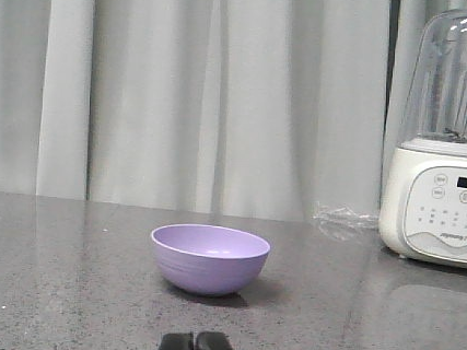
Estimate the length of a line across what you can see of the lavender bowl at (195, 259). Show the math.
Physical size: about 11.5 cm
Edges: (156, 259), (265, 259)
Size in pixels = 265 - 156 = 109 px
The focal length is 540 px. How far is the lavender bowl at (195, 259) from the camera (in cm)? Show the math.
Distance from the camera = focal length * physical size / size in pixels = 540 * 11.5 / 109 = 57.0 cm
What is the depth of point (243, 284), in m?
0.581
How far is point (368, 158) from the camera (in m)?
1.026
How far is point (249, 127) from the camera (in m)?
1.015
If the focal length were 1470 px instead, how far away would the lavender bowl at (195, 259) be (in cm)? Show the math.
Distance from the camera = focal length * physical size / size in pixels = 1470 * 11.5 / 109 = 155.1 cm
